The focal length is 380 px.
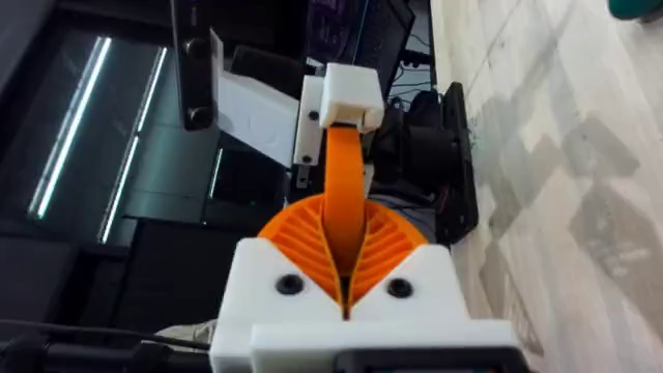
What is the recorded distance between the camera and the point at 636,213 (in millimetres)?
212

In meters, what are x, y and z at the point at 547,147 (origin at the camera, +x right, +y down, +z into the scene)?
(0.165, -0.026, 0.296)

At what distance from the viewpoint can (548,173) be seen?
0.955 ft

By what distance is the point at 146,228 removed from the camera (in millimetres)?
1754

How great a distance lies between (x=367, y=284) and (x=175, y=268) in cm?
177.2

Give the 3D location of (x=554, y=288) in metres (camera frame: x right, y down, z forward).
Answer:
(0.154, 0.076, 0.266)

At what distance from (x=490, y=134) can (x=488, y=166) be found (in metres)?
0.03

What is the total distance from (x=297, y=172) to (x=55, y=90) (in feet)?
10.42

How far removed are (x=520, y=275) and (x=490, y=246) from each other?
0.176 ft

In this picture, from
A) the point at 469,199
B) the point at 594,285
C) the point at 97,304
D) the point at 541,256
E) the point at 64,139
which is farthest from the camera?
the point at 64,139

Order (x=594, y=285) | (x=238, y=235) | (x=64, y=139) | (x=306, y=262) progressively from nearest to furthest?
(x=306, y=262)
(x=594, y=285)
(x=238, y=235)
(x=64, y=139)

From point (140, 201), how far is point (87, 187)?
1.135 feet

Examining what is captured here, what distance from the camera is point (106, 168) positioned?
270.7 cm

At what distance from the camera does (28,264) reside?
6.253 ft

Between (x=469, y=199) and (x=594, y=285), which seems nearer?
(x=594, y=285)

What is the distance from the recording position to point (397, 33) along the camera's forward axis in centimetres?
93.8

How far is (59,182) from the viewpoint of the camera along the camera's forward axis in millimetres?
2580

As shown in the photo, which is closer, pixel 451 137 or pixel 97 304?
pixel 451 137

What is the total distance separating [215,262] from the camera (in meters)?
1.78

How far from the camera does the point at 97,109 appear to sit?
279.0 centimetres

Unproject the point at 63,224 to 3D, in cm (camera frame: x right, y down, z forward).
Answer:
(-181.0, 29.1, 251.8)

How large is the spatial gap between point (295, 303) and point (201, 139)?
3162 millimetres

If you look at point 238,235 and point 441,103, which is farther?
point 238,235
